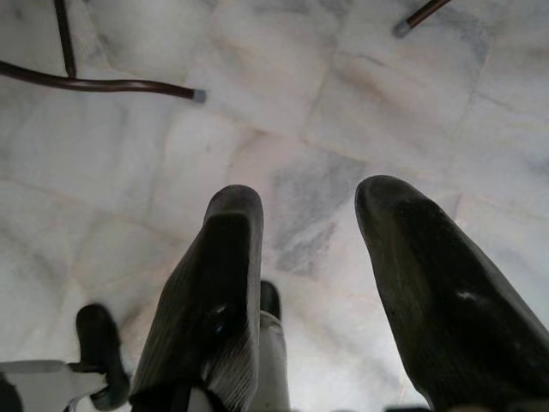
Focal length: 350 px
Let me know the depth of pixel 507,254. Report lengths in centimeters. No need to be exact. Just the number. 63
Let me know the depth of pixel 419,180. Report lengths in centimeters. No need to be exact. Just the number. 66
Let me know the depth of pixel 407,46. Report lengths in centimeters. No need to be exact. Just the number. 69
Let me know the depth of the floor at 412,112. Report lengths in centimeters. No need to be exact. Just the number. 67
Let me know the depth of pixel 117,331. Report lengths in centimeters. No need to be exact. Just the number. 66
Let me know the depth of pixel 466,179. Report lengths in centimeters. No need to be exact. Just the number. 65
